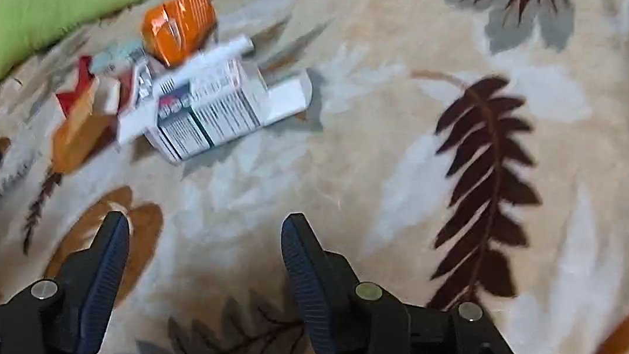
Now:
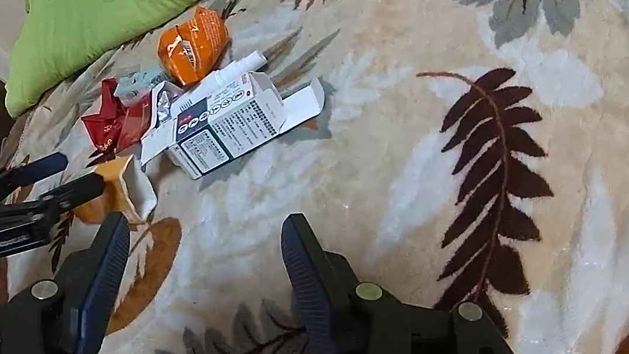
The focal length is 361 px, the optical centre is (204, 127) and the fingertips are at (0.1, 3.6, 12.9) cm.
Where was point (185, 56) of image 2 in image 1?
[170, 36]
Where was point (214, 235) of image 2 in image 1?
[198, 224]
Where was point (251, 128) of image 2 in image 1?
[235, 118]
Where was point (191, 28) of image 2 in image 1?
[178, 7]
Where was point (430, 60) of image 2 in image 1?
[423, 61]
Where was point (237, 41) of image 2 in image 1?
[222, 24]
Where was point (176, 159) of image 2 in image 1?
[154, 142]
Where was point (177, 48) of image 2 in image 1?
[164, 27]
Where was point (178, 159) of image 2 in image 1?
[157, 142]
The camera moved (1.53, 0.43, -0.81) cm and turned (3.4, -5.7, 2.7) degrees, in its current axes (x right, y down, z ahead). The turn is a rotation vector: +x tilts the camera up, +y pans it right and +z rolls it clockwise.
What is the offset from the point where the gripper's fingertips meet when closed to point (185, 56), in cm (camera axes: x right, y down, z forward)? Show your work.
Match in image 1: (170, 36)
Lens distortion: small
Without the rotation = (170, 36) rotated by (-3.4, 5.7, -2.7) degrees = (203, 60)
Disparity in x = 203 − 185 = 18 px
Pixels from centre = 203 − 204 = -1 px
Depth = (focal length × move right − pixels from centre × move ahead) / disparity = (361 × 1.53 − (-1) × (-0.81)) / 18 = (552.33 − 0.81) / 18 = 551.52 / 18 = 30.6 cm
Right of the camera = (x − centre x) × depth / focal length = (185 − 204) × 30.6 / 361 = -1.6 cm
Down from the camera = (y − centre y) × depth / focal length = (56 − 127) × 30.6 / 361 = -6.0 cm
From the fingertips = (right, down, depth) − fingertips = (-1.6, -6.0, 30.6) − (0.1, 3.6, 12.9) = (-1.7, -9.6, 17.7) cm
Is that point where the fingertips would close? no
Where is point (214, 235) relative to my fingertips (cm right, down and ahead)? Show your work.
Match in image 1: (198, 224)
Lens distortion: small
Without the rotation = (198, 224) rotated by (-3.4, 5.7, -2.7) degrees = (239, 247)
Disparity in x = 239 − 214 = 25 px
Pixels from centre = 239 − 204 = 35 px
Depth = (focal length × move right − pixels from centre × move ahead) / disparity = (361 × 1.53 − 35 × (-0.81)) / 25 = (552.33 − (-28.35)) / 25 = 580.68 / 25 = 23.2 cm
Right of the camera ≈ 0.7 cm
Down from the camera ≈ 7.2 cm
From the fingertips = (right, down, depth) − fingertips = (0.7, 7.2, 23.2) − (0.1, 3.6, 12.9) = (0.6, 3.6, 10.3) cm
Is that point where the fingertips would close? no
